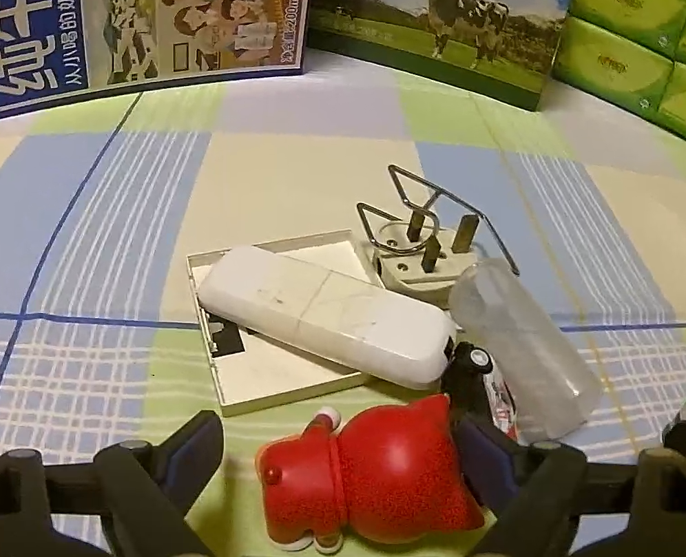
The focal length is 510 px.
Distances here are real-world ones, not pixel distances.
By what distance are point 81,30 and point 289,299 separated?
28.1cm

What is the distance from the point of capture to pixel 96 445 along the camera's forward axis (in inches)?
6.86

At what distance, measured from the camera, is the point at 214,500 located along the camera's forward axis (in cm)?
16.7

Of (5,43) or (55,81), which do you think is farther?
(55,81)

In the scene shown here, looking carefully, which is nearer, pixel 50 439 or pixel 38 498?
pixel 38 498

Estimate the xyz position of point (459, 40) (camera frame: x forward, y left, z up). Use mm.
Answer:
(424, -105, 216)

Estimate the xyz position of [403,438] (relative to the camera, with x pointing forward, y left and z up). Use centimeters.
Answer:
(15.3, -1.9, -4.9)

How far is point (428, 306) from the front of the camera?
216 millimetres

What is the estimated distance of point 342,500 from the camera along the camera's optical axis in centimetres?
15.0

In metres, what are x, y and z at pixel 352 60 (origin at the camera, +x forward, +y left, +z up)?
(0.466, -0.010, 0.210)

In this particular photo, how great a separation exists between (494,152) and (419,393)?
0.23 metres

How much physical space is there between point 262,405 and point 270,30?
0.32 metres

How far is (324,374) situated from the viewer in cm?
21.3

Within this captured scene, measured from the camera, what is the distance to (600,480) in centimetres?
8.6

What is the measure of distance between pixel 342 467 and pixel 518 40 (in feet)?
1.31

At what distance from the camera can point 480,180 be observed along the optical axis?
0.34m

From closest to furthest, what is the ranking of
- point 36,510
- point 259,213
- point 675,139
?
point 36,510 → point 259,213 → point 675,139

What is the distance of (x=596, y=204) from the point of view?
344mm

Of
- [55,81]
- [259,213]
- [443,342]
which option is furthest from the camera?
[55,81]

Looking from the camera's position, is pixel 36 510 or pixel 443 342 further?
pixel 443 342

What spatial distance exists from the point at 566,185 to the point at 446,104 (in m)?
0.13

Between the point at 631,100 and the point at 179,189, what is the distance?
488 millimetres

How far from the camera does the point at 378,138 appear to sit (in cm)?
36.1
